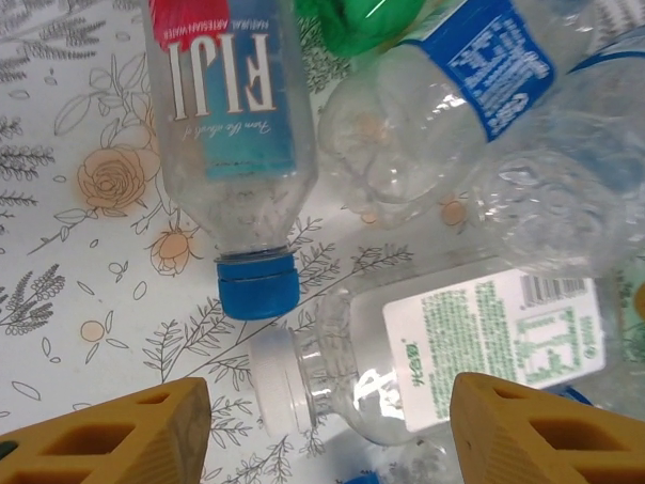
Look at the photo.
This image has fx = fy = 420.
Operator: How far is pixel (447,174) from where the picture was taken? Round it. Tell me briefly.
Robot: Maybe 0.15 metres.
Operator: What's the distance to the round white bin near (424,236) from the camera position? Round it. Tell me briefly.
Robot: This image doesn't seem to have a round white bin in it.
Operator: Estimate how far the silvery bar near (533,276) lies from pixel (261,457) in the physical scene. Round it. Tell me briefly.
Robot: I don't see any silvery bar in this image.
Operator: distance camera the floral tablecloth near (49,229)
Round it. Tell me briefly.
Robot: Somewhere near 0.17 metres.
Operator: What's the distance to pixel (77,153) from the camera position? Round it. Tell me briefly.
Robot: Roughly 0.17 metres from the viewpoint.
